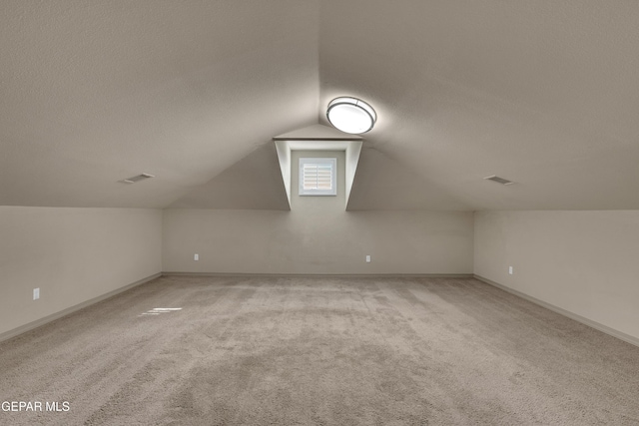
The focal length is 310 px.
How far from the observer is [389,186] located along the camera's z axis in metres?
4.95

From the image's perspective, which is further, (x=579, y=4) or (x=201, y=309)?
(x=201, y=309)

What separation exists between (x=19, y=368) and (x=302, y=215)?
13.7 feet

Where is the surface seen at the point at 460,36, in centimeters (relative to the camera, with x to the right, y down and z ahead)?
(69, -86, 153)

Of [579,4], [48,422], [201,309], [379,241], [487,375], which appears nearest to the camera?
[579,4]

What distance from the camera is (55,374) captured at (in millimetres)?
2295

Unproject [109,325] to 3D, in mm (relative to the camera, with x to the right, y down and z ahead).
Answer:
(-2230, 1197, 3322)

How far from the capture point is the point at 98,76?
1604 millimetres

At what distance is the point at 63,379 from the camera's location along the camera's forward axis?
7.30ft

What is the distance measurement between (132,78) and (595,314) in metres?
4.70

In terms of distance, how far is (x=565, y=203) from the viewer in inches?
135

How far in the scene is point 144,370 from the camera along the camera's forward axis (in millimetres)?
2371

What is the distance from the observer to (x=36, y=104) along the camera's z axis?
1648 millimetres

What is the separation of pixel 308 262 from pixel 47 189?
3.98 m

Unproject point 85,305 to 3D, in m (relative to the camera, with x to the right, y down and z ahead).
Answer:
(-2.96, 1.17, 3.95)

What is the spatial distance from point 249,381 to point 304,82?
90.1 inches

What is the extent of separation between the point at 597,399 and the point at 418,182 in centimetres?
321

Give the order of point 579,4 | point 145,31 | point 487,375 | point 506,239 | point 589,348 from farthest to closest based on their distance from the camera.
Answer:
point 506,239
point 589,348
point 487,375
point 145,31
point 579,4

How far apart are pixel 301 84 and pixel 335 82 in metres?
0.28

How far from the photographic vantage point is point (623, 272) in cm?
310

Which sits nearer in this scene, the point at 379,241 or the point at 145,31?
the point at 145,31

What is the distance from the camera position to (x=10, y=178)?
2.36 meters

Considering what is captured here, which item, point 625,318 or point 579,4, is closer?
point 579,4
